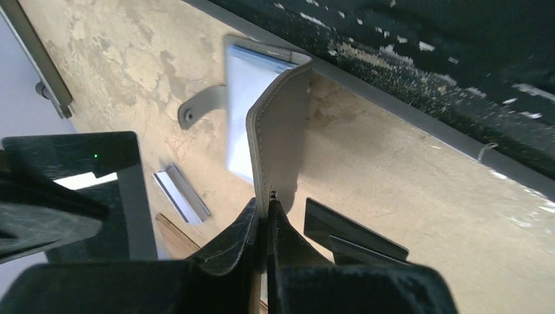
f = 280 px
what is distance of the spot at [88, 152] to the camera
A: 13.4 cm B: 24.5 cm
A
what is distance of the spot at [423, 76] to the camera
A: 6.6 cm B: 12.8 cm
B
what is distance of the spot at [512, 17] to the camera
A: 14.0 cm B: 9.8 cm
B
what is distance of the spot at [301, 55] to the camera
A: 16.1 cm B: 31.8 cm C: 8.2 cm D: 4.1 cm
A
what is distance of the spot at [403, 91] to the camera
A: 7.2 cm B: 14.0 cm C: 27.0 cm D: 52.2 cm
B
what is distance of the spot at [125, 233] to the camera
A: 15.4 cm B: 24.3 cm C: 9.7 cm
A
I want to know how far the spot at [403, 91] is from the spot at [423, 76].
1.3 cm
